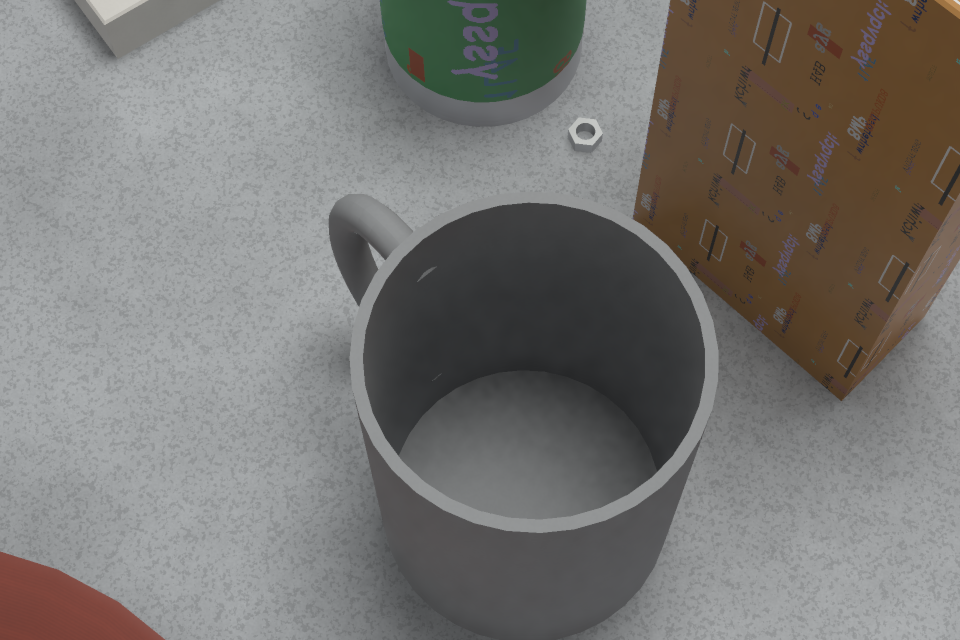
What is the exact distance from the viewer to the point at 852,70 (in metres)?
0.347

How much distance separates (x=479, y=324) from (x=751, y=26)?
0.115 m

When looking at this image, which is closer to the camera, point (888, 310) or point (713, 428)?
point (888, 310)

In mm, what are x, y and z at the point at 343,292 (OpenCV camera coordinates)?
(-42, -8, 483)

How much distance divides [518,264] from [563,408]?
0.247 feet

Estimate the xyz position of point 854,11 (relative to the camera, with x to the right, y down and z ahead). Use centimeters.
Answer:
(7.9, -6.5, 33.1)

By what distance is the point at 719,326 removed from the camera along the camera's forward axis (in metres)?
0.478

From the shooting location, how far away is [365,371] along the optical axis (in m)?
0.363

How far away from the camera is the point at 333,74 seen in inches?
20.29

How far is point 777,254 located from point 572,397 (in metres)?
0.075

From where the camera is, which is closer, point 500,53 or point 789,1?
point 789,1

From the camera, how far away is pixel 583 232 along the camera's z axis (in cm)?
38.0

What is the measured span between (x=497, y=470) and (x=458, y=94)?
120 millimetres

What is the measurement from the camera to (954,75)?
321mm

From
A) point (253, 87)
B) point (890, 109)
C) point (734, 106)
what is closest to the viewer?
point (890, 109)

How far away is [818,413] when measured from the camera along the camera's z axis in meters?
0.466

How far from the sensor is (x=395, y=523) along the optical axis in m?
0.394
